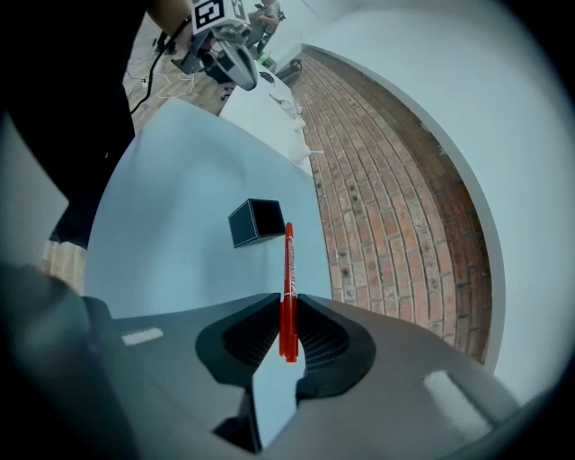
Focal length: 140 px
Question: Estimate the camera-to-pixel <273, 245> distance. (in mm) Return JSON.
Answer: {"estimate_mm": 420}

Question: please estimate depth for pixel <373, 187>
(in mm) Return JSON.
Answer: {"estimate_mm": 540}

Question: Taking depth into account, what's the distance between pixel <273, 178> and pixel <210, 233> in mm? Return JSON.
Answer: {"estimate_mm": 330}

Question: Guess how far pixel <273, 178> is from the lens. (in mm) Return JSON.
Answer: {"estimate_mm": 515}

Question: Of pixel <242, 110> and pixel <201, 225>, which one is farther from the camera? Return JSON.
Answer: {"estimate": "pixel <242, 110>"}

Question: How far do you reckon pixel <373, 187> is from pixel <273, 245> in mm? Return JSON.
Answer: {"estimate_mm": 504}

